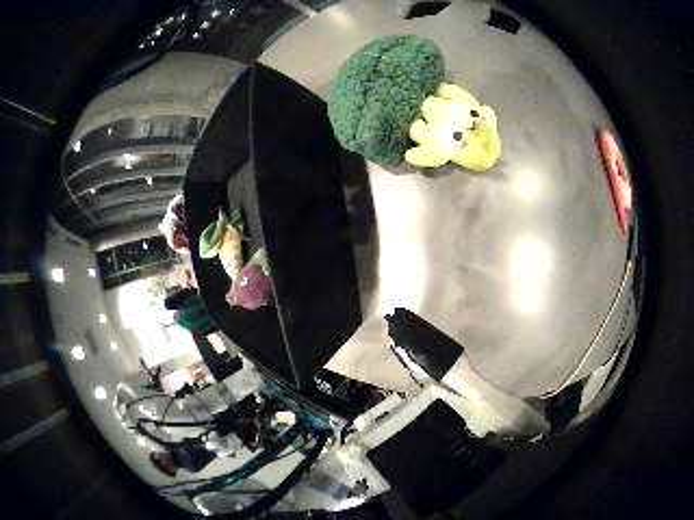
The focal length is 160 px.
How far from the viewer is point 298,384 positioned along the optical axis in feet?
0.444

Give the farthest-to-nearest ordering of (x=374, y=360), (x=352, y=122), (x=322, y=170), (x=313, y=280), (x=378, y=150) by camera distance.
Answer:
(x=374, y=360) > (x=322, y=170) > (x=313, y=280) > (x=378, y=150) > (x=352, y=122)

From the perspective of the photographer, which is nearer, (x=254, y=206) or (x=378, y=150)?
(x=378, y=150)

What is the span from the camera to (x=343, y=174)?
0.715 ft

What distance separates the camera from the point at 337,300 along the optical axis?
19.0cm

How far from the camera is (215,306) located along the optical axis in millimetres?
375

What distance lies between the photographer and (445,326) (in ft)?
0.596

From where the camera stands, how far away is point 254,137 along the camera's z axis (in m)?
0.099

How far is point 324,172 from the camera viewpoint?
0.179 m

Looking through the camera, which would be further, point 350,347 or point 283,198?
point 350,347

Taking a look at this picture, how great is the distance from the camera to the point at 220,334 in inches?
85.68

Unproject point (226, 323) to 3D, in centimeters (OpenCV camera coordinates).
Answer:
(-27.0, 15.5, 30.7)

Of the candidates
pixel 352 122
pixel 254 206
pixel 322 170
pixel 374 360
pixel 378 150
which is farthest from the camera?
pixel 254 206

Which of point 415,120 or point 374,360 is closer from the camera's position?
point 415,120

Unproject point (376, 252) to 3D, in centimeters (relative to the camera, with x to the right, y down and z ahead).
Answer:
(4.2, -0.5, 21.6)

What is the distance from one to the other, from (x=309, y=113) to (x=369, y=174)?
0.110 m

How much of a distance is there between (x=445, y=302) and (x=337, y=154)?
0.244 metres

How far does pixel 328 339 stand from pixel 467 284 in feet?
0.566

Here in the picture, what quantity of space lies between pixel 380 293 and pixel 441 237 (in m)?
0.110

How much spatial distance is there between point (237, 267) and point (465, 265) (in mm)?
463

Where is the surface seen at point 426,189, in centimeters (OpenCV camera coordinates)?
(9.3, -7.6, 16.6)

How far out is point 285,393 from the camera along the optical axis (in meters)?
0.390

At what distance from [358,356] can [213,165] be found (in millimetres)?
526
